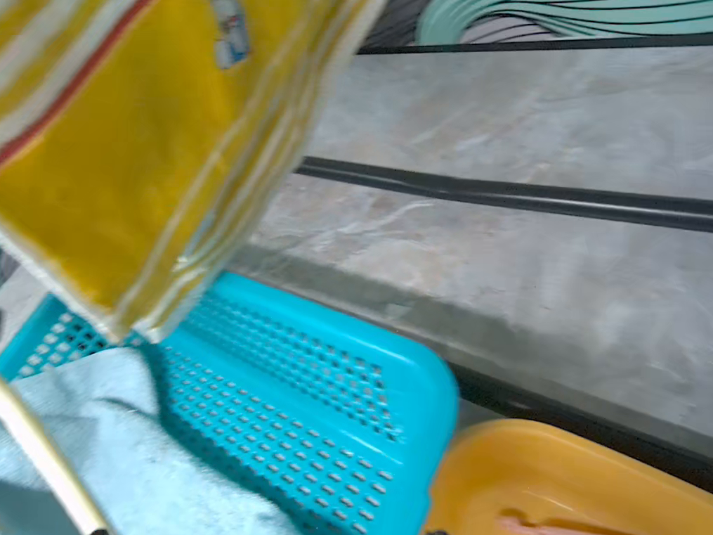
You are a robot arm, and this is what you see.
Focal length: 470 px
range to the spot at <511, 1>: 55.5 centimeters.
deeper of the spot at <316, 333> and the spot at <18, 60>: The spot at <316, 333>.
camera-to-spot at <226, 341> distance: 37.6 centimeters.
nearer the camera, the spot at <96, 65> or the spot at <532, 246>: The spot at <96, 65>.
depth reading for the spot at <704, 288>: 35.2 centimeters.
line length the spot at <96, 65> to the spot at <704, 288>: 37.5 centimeters.
